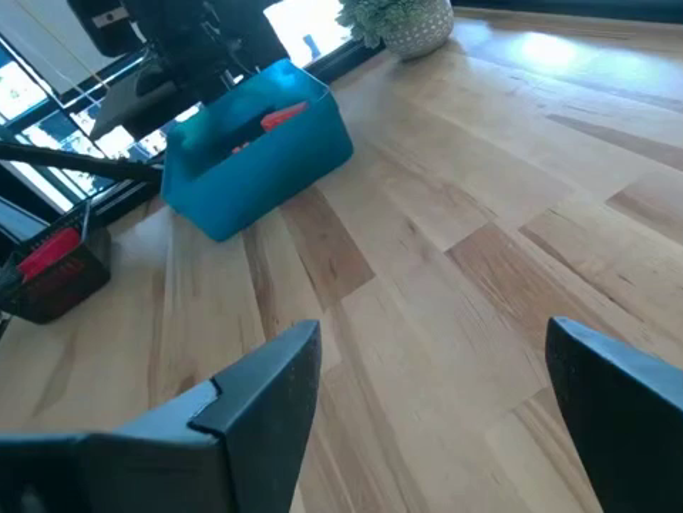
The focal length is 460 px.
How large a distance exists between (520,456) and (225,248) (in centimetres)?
34.6

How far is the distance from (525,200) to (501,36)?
30.9 centimetres

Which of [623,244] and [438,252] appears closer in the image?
[623,244]

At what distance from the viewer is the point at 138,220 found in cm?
65.6

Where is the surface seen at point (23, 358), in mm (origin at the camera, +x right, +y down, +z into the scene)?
(-324, 104, 509)

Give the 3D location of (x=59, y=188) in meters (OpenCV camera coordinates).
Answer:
(-1.949, -0.470, 3.428)

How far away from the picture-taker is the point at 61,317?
0.542 metres

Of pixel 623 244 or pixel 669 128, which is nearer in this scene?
pixel 623 244

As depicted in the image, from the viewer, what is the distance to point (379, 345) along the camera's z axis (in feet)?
0.900

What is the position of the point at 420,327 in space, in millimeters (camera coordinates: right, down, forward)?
(47, 41, 268)

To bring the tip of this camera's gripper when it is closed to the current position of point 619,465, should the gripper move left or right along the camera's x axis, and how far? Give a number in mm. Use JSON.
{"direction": "right", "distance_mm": 24}

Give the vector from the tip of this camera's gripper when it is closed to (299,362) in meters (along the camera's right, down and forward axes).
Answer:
(-0.031, 0.001, -0.018)

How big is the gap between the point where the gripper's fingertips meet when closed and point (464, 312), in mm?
160

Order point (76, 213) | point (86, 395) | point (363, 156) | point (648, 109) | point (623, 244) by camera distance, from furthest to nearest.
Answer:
point (76, 213) → point (363, 156) → point (86, 395) → point (648, 109) → point (623, 244)

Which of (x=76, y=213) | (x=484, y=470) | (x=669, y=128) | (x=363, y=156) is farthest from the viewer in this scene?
(x=76, y=213)

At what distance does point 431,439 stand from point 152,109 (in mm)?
988

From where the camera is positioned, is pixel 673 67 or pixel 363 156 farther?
pixel 363 156

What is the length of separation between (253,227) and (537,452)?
34.6 centimetres

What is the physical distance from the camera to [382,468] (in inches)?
8.60

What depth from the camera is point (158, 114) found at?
1.019m

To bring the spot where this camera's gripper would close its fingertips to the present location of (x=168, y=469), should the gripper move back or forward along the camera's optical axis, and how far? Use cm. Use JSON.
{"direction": "back", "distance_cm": 5.8}

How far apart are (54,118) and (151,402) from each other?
143.62 inches

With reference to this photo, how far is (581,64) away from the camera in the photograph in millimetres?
385

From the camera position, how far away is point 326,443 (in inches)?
9.63

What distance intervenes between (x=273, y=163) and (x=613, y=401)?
405 millimetres

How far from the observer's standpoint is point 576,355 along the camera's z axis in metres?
0.086

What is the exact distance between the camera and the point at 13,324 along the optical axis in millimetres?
596
